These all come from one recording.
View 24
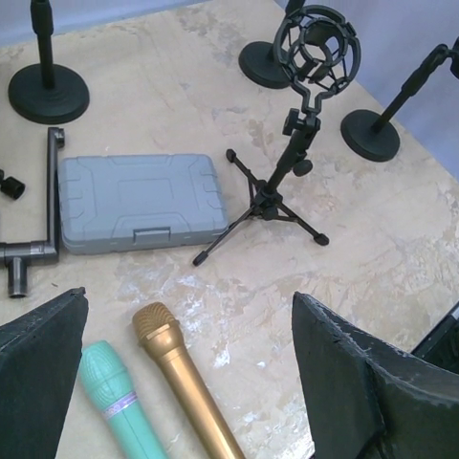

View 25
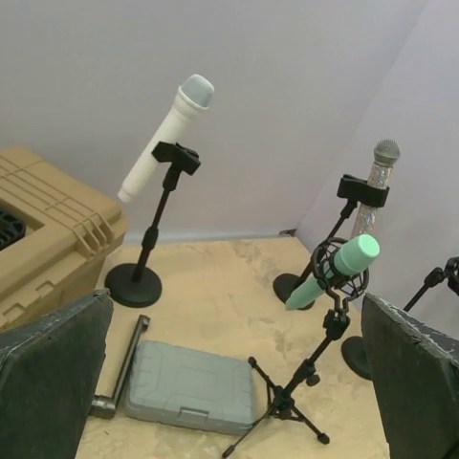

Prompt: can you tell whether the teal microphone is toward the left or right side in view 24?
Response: Left

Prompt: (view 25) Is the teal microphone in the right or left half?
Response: Right

